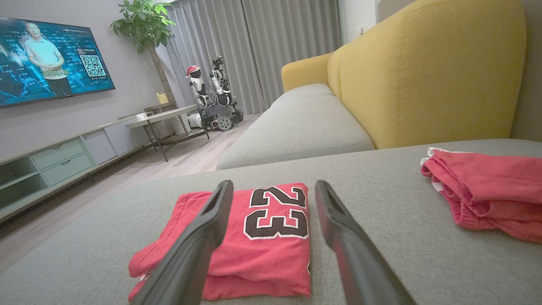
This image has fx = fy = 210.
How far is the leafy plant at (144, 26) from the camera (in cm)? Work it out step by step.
Real size ≈ 72.1 cm
Edge pixels: (110, 26), (167, 26)
Apparent size = 167 − 110 = 57 px
Depth = focal length × real size / apparent size = 210 × 72.1 / 57 = 265.6 cm
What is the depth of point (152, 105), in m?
3.091
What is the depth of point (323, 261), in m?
0.230
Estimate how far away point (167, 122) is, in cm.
328.2
